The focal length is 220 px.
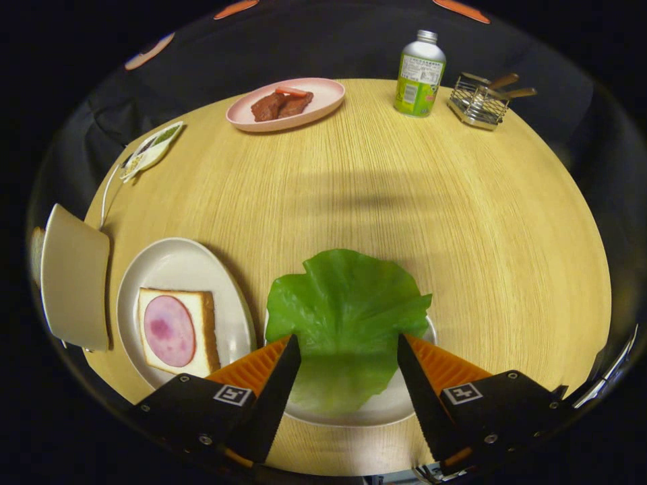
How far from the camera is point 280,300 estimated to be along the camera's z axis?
0.501 ft

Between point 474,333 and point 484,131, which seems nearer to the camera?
point 474,333

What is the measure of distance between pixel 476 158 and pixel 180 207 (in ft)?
1.324

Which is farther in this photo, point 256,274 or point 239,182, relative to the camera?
point 239,182

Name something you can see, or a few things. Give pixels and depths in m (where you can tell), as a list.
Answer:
- pale wooden worktop (384, 195): 0.215 m
- cream toaster (75, 277)
- single broad green lettuce leaf (347, 316): 0.136 m
- round white plate (394, 404): 0.130 m

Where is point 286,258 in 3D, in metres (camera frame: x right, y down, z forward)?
(-0.035, 0.017, 0.203)

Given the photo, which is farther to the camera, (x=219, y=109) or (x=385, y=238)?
(x=219, y=109)

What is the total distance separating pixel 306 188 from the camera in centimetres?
23.3

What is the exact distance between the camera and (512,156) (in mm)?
218

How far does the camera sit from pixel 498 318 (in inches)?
5.66

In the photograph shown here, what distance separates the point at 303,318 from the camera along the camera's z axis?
143 mm

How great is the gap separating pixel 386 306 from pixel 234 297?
13.0 centimetres

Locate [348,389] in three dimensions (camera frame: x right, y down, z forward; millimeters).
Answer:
(14, 119, 122)

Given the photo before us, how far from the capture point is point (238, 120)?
0.311 m

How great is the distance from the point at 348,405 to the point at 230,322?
0.126 meters

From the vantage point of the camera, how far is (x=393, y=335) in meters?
0.134

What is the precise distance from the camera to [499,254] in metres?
0.169

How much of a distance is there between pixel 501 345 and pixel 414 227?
6.31 inches
